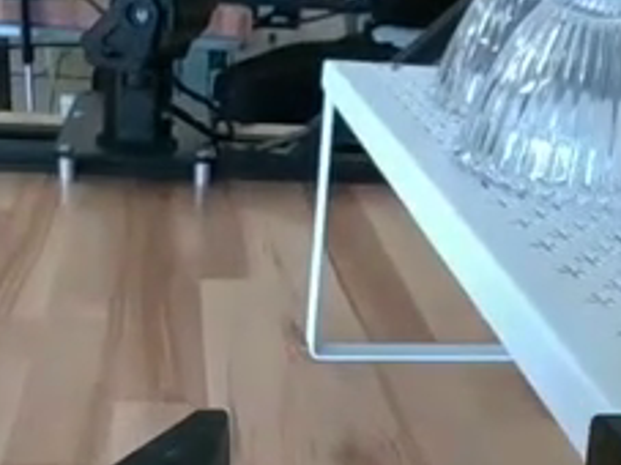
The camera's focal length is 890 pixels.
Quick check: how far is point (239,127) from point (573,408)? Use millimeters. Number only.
693
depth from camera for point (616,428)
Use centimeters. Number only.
9.7
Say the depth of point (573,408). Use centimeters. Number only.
16.1
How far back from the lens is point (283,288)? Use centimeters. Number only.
56.3
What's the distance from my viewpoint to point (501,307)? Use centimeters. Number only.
19.9
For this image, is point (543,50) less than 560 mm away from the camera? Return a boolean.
true
